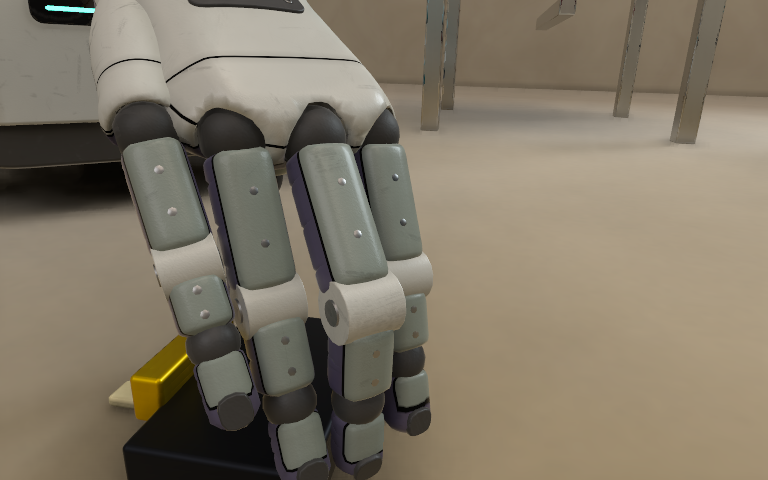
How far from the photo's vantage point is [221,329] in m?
0.12

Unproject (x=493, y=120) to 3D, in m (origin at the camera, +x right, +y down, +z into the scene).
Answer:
(0.268, -0.292, 1.284)

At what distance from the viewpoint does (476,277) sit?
0.35 m

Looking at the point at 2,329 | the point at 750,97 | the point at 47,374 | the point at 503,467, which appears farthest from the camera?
the point at 750,97

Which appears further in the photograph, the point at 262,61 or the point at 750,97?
the point at 750,97

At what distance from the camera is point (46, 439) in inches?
7.55

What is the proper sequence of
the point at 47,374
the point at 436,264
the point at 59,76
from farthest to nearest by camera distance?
the point at 59,76, the point at 436,264, the point at 47,374

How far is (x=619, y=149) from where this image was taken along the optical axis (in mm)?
894

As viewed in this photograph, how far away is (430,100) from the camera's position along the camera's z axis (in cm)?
104.1

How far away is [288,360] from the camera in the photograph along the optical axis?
0.419 ft

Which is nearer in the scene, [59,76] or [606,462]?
[606,462]

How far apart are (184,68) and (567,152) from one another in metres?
0.81

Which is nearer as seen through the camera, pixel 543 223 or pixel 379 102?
pixel 379 102

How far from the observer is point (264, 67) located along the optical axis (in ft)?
0.43

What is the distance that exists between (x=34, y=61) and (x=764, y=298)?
1.739 ft

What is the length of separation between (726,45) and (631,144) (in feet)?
7.68

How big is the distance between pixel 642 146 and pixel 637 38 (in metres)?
0.61

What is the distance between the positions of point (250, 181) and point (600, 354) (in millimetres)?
205

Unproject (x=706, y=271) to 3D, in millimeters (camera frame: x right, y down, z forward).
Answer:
(226, 22, 368)

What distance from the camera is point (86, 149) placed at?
17.12 inches

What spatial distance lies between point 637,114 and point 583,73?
4.804ft

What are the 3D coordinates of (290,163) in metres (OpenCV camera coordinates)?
(-0.024, -0.019, 0.133)

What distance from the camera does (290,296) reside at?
129 mm
